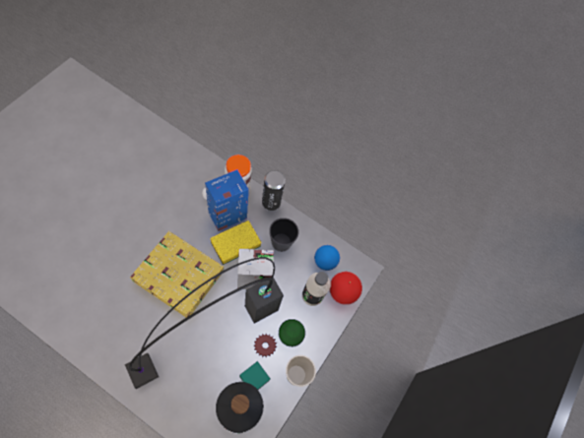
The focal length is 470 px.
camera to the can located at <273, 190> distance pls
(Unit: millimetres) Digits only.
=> 1187
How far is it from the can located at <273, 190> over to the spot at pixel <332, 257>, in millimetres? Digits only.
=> 225
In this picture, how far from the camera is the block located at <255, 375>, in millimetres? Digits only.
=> 1063
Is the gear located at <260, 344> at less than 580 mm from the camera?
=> no
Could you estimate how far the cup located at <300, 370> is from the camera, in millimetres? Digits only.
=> 1124
